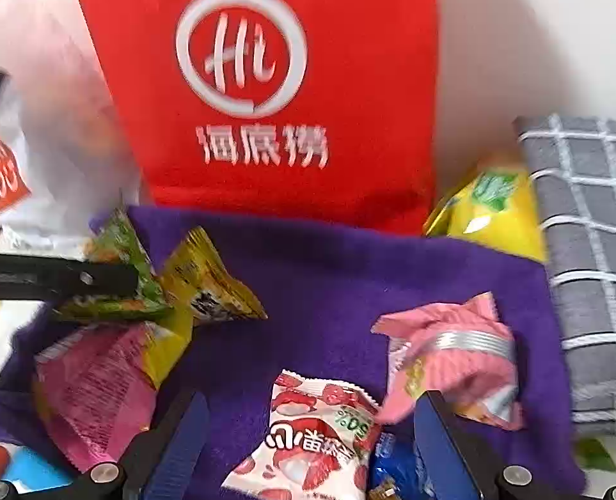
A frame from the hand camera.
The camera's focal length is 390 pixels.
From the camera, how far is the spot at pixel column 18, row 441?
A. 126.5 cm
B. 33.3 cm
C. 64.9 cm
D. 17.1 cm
D.
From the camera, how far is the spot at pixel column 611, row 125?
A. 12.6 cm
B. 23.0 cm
B.
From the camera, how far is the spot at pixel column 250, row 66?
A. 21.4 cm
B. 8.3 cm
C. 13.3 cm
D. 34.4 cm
A.
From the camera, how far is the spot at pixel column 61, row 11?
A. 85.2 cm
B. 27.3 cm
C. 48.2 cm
B.
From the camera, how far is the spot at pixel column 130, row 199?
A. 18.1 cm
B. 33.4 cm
B.
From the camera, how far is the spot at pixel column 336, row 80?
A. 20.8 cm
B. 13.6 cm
A.
